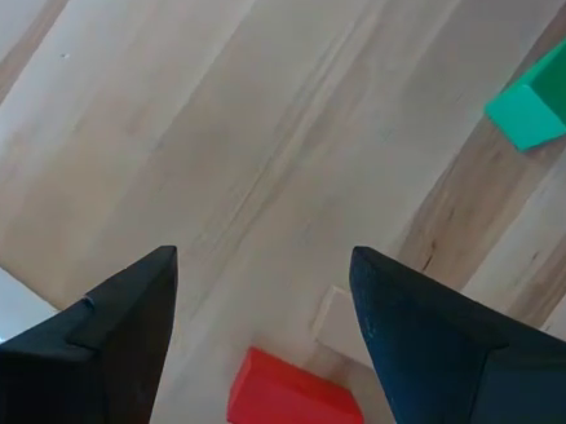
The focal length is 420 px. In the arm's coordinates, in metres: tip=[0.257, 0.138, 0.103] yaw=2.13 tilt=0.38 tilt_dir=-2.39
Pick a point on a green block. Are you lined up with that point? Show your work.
Green block: pixel (542, 107)
Going straight down, the gripper lands at: (270, 235)
Gap right in the picture ≈ 0.130 m
Gap up in the picture ≈ 0.061 m
Picture right, in the arm's axes = (cos(yaw), sin(yaw)) = (cos(2.13), sin(2.13)) = (-0.531, 0.848)
Picture up, in the arm's axes = (-sin(yaw), cos(yaw)) = (-0.848, -0.531)
Move = gap right · picture right + gap up · picture up = 0.130 · (-0.531, 0.848) + 0.061 · (-0.848, -0.531) = (-0.121, 0.078) m
Target = tip + move = (0.257, 0.138) + (-0.121, 0.078) = (0.136, 0.216) m
Distance to move = √((-0.121)² + 0.078²) = 0.144 m
Lined up (within 0.02 m)? 0.144 ≥ 0.02, so no
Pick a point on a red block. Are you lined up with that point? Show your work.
Red block: pixel (279, 396)
Going straight down, the gripper lands at: (270, 235)
Gap right in the picture ≈ 0.004 m
Gap up in the picture ≈ -0.076 m
Picture right, in the arm's axes = (cos(yaw), sin(yaw)) = (cos(2.13), sin(2.13)) = (-0.531, 0.848)
Picture up, in the arm's axes = (-sin(yaw), cos(yaw)) = (-0.848, -0.531)
Move = gap right · picture right + gap up · picture up = 0.004 · (-0.531, 0.848) + (-0.076) · (-0.848, -0.531) = (0.062, 0.044) m
Target = tip + move = (0.257, 0.138) + (0.062, 0.044) = (0.319, 0.182) m
Distance to move = √(0.062² + 0.044²) = 0.076 m
Lined up (within 0.02 m)? 0.076 ≥ 0.02, so no
